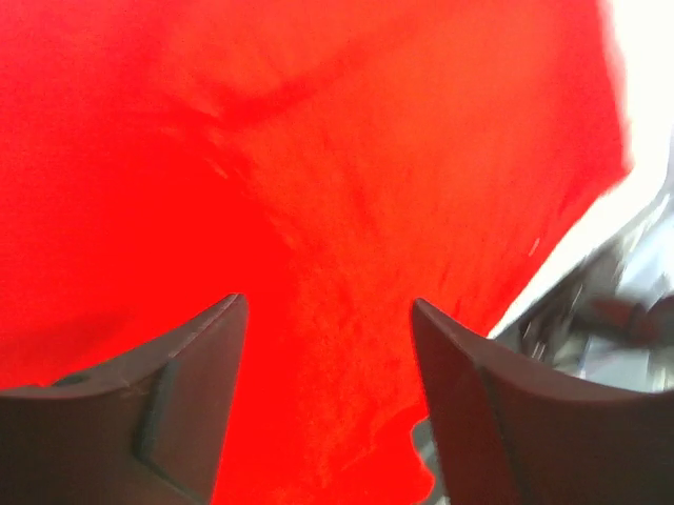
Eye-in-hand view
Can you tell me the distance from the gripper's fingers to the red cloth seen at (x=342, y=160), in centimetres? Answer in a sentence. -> The gap from the gripper tips to the red cloth is around 11.0 centimeters.
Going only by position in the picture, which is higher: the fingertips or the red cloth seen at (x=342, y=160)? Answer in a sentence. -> In the picture, the red cloth seen at (x=342, y=160) appears higher than the fingertips.
